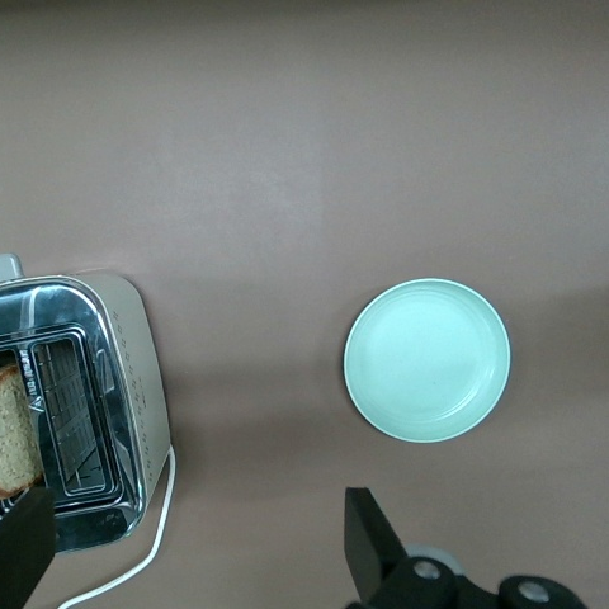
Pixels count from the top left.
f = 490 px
Q: Does the mint plate at (428, 360) fit in 44cm of space side to side?
A: yes
Q: For this image, determine the depth of the mint plate at (428, 360). [cm]
A: The distance between the lens and the mint plate at (428, 360) is 60.1cm.
Q: How far does the toaster at (127, 368) lie from the point of view of this shot in cm?
A: Seen from the camera, the toaster at (127, 368) lies at a depth of 45.1cm.
